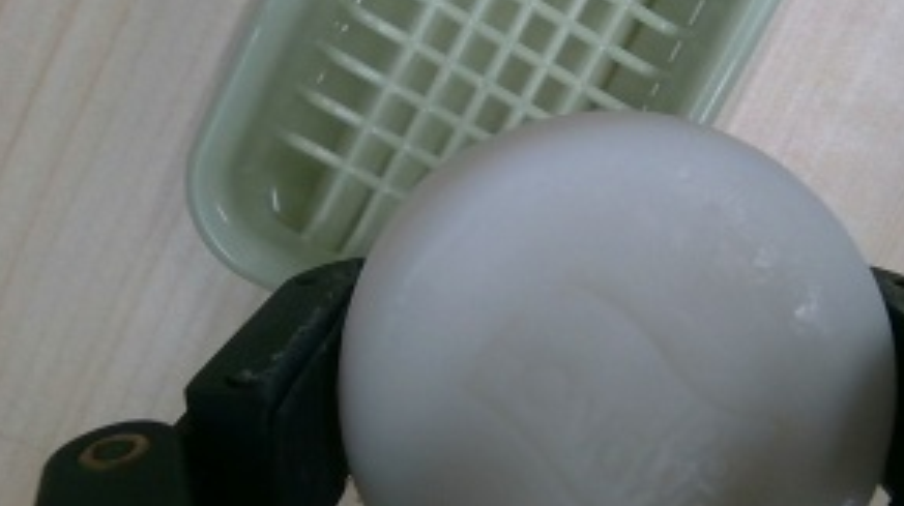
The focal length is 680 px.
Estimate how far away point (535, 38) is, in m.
0.148
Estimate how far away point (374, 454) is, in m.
0.074
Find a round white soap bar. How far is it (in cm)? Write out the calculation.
Location: (616, 358)
Opposite edges: (343, 374), (893, 374)
Size in pixels = 893 - 343 = 550 px
Physical size ≈ 6.2 cm
Depth = focal length × physical size / size in pixels = 680 × 6.2 / 550 = 7.7 cm
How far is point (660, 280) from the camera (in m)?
0.070
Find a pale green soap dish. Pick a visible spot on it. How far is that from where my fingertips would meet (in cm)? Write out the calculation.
Where the fingertips would meet: at (595, 305), depth ≈ 11.4 cm
Pale green soap dish: at (470, 10), depth ≈ 14.5 cm
Forward = object depth - fingertip depth = 14.5 - 11.4 = 3.1 cm
Right of the fingertips ≈ -2.4 cm
Down from the fingertips ≈ -6.2 cm
Distance = √(forward² + right² + down²) = √(3.1² + (-2.4)² + (-6.2)²) = 7.3 cm
